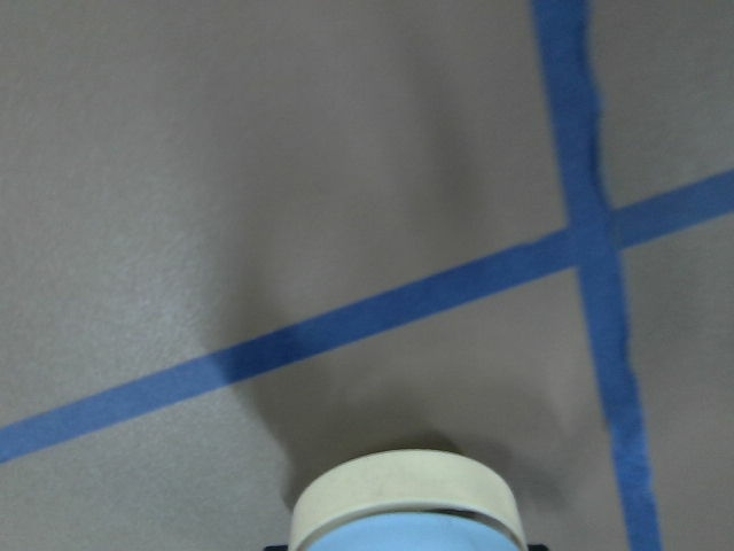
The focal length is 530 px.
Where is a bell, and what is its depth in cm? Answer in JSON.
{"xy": [404, 506], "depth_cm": 12.6}
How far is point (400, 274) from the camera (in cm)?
13.7
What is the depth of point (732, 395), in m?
0.161
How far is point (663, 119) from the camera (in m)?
0.122
